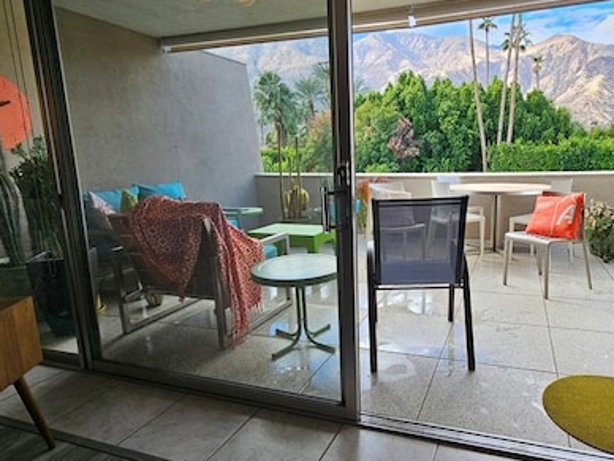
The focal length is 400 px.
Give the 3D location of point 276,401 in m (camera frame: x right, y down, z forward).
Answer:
(-0.12, 0.82, 2.00)

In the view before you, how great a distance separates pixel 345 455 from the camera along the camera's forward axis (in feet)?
5.31

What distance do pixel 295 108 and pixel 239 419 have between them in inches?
56.4

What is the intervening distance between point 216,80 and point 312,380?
4.83ft

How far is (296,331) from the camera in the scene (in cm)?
208

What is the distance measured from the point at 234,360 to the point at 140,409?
1.57ft

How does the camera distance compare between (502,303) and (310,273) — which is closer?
(310,273)

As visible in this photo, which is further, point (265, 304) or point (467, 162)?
point (467, 162)

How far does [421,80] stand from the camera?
8.49m

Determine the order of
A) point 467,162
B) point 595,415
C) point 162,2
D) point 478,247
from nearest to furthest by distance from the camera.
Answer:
point 595,415 < point 162,2 < point 478,247 < point 467,162

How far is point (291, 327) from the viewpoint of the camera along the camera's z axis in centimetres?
209

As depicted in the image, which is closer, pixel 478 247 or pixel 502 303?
pixel 502 303

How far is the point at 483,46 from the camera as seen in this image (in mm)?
9622

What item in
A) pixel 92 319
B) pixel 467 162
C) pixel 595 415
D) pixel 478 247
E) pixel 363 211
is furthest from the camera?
pixel 467 162

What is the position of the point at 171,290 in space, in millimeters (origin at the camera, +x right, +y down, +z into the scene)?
(-694, 325, 2356)

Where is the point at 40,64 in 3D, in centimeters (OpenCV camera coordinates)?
(-129, -83, 231)

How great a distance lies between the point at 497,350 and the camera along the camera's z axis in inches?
88.3

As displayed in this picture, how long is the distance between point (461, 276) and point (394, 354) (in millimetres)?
634

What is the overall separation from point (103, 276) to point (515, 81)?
899 centimetres

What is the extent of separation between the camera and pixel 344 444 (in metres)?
1.68

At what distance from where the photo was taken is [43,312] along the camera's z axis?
274 centimetres

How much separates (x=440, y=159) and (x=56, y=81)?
7.80 metres

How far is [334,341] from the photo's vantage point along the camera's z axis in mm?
1858
